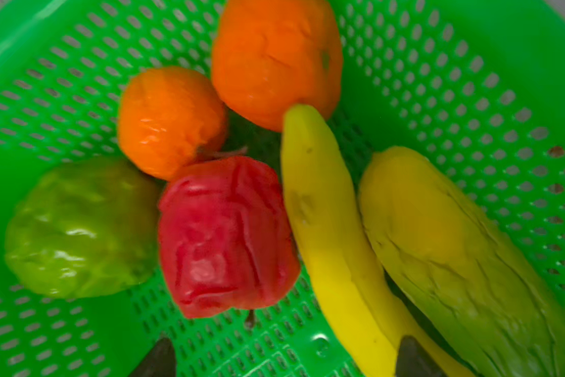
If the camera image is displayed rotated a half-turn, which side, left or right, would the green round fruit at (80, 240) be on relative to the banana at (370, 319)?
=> right
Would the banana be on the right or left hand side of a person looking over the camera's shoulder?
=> right
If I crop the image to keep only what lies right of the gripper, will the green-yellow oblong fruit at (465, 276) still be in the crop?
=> yes
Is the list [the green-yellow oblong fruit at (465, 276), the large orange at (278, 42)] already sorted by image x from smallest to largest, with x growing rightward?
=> no
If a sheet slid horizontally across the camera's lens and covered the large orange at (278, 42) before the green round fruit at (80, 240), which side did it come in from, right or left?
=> right
